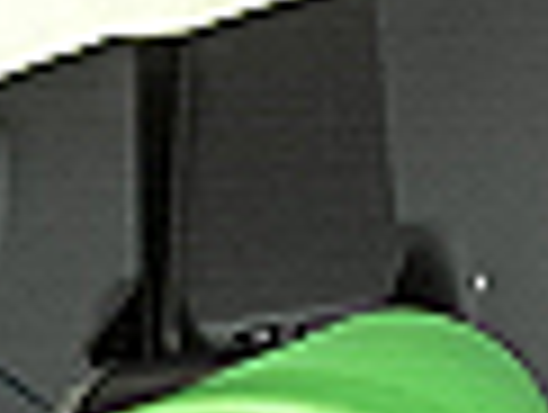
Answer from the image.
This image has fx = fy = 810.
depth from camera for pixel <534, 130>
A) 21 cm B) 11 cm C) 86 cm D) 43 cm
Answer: D
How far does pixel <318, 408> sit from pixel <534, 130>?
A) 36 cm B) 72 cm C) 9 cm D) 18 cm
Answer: A
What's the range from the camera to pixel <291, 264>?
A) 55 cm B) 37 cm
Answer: A
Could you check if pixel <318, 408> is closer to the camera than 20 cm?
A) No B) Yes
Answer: B
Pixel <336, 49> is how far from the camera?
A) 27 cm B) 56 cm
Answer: B
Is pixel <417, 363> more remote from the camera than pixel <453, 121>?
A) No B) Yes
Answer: A
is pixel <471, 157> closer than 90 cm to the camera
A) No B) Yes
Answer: B
